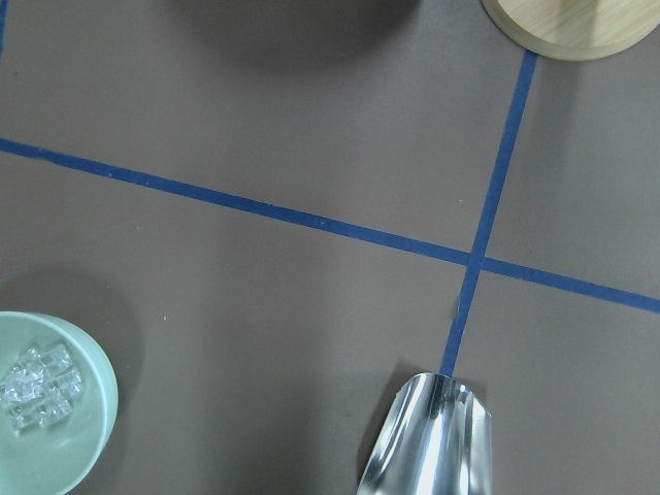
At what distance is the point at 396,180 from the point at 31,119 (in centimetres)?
29.0

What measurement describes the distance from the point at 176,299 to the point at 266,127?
150 millimetres

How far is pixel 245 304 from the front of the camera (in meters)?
0.368

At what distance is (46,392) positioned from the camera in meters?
0.367

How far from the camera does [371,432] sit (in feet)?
1.200

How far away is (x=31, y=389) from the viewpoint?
0.366m

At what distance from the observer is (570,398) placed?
35.6cm

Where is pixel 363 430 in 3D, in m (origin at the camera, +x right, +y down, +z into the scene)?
(0.025, 0.142, 0.366)

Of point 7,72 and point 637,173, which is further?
point 7,72

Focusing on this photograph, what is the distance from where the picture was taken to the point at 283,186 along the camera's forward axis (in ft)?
1.192

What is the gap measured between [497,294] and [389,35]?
20.9cm

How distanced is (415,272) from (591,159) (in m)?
0.153

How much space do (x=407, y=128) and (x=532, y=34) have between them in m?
0.108

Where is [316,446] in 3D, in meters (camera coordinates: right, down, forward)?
(-0.012, 0.155, 0.369)

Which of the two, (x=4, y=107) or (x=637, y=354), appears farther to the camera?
(x=4, y=107)

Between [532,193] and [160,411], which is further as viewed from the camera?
[160,411]

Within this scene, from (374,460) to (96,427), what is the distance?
212 millimetres

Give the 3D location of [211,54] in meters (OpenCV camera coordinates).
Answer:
(-0.091, -0.146, 0.363)

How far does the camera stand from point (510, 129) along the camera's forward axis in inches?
13.85

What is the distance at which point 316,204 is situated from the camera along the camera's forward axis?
1.189 ft

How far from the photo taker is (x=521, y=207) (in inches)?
13.91
